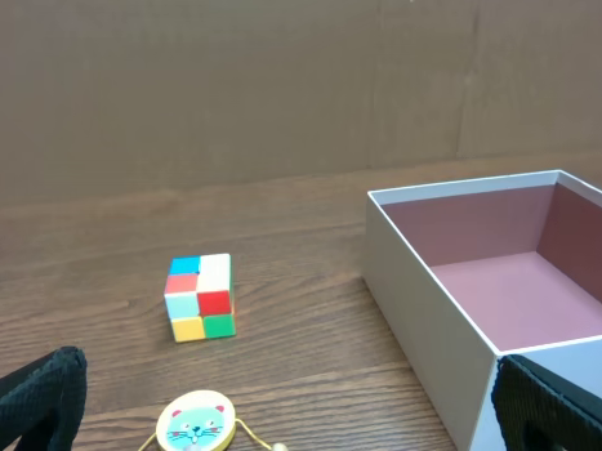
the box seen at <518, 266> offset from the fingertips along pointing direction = 28.0 centimetres
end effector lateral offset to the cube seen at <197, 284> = 7.3 centimetres to the left
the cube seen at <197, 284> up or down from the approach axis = down
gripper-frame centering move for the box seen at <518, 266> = 22.4 centimetres to the right / 14.9 centimetres down
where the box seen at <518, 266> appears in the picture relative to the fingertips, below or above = above
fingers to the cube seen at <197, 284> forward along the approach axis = 19.7 centimetres
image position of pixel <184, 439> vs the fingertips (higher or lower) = lower
